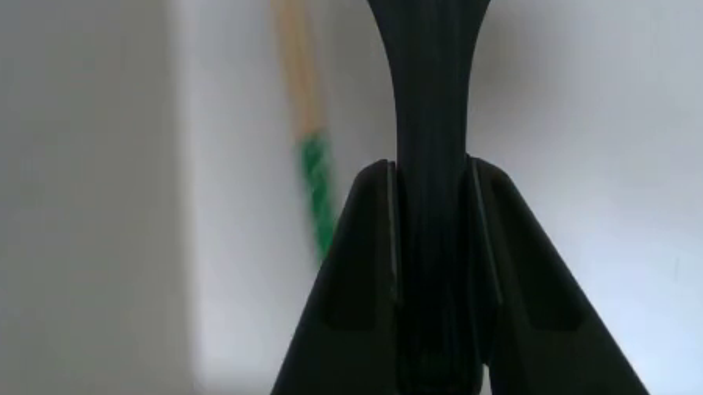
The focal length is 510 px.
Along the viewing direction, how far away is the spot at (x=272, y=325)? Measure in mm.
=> Roughly 281 millimeters.
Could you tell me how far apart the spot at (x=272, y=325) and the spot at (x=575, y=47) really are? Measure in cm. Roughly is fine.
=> They're about 21 centimeters apart.
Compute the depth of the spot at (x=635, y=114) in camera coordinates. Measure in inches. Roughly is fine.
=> 9 inches, roughly.
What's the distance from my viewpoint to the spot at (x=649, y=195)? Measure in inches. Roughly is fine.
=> It's roughly 9 inches from the lens.
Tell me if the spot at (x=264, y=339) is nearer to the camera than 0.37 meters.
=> Yes
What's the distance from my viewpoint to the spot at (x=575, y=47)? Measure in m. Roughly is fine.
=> I'd estimate 0.22 meters.
